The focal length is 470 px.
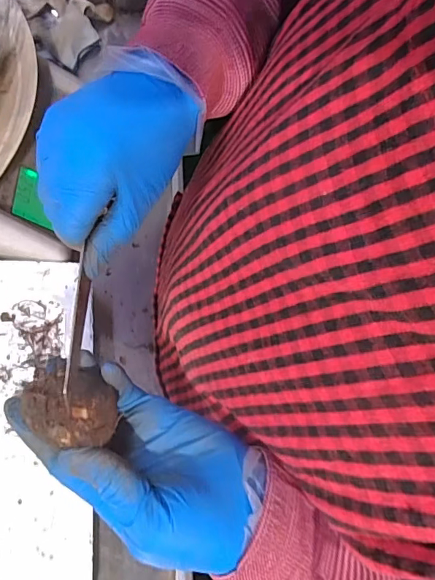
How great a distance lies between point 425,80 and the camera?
0.16m

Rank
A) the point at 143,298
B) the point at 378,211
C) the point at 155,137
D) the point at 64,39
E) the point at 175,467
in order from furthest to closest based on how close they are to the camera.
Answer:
the point at 64,39
the point at 143,298
the point at 175,467
the point at 155,137
the point at 378,211

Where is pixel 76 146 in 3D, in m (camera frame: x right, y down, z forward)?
(-0.073, -0.074, 0.223)

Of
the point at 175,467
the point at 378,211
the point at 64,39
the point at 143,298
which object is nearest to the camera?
the point at 378,211

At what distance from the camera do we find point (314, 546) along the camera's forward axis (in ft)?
0.85

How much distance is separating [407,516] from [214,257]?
5.07 inches

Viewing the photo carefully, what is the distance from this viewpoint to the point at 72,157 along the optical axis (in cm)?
22.3

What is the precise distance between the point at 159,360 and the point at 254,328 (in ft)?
0.64

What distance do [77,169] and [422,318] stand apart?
0.528ft

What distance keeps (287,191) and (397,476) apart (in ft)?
0.35

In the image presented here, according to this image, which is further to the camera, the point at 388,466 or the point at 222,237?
the point at 222,237

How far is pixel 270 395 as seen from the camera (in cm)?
22.4

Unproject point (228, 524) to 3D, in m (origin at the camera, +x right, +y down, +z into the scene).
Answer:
(0.001, 0.110, 0.243)

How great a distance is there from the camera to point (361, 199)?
0.577 feet

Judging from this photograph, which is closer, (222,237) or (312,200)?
(312,200)

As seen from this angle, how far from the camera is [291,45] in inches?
8.65

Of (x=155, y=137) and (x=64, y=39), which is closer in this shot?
(x=155, y=137)

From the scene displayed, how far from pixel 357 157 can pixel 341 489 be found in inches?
5.04

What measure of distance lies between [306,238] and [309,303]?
27mm

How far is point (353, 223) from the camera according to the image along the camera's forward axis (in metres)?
0.18

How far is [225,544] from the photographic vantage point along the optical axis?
9.48 inches

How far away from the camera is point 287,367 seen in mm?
209

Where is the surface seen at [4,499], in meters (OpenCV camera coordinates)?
(-0.171, 0.165, 0.365)
